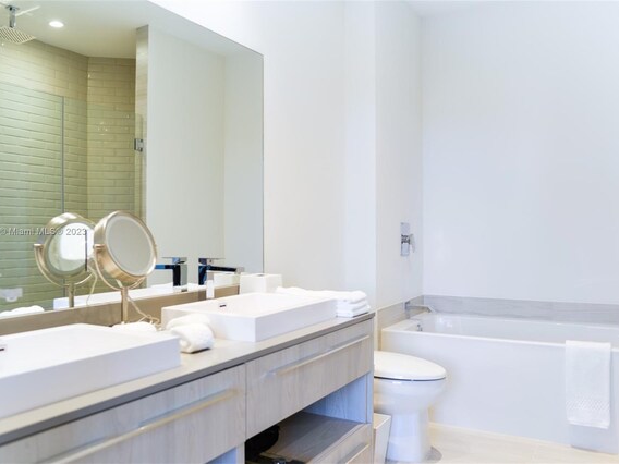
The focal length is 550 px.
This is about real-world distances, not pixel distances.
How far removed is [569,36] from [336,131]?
1.74m

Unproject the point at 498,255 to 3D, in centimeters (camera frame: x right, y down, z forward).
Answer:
(133, 17, 391)

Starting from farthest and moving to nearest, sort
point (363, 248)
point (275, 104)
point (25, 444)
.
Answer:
point (363, 248), point (275, 104), point (25, 444)

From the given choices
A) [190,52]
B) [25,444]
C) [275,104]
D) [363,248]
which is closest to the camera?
[25,444]

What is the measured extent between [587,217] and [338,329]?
2501mm

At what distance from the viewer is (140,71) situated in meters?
1.89

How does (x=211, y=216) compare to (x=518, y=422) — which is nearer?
(x=211, y=216)

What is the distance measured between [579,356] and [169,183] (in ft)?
7.57

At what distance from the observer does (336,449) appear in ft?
6.25

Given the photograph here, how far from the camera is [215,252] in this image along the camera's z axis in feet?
7.55

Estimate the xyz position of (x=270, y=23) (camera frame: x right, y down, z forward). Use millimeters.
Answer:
(-190, -1023, 2683)

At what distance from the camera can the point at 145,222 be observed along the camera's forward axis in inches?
74.2

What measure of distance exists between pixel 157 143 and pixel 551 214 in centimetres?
283

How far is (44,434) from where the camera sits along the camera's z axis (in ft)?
2.97

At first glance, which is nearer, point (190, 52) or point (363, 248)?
point (190, 52)

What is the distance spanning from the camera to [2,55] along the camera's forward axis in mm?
1468

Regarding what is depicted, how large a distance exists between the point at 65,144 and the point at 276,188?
4.12 ft

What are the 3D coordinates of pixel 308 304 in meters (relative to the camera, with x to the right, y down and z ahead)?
(0.00, 0.24, 1.84)

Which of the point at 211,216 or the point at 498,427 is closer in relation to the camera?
the point at 211,216

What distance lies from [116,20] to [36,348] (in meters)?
1.12

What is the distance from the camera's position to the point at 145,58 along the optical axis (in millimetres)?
1922

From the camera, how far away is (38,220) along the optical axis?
1.55 m

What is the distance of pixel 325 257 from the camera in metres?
3.20
